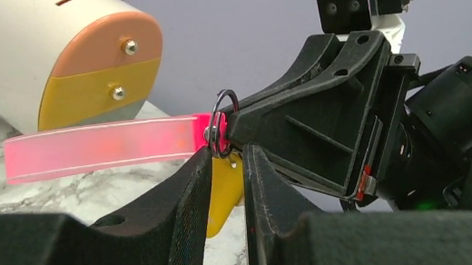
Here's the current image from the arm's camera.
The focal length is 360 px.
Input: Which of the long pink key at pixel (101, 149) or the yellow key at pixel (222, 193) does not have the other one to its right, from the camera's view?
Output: The yellow key.
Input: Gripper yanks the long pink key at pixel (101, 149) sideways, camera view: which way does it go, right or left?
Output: Right.
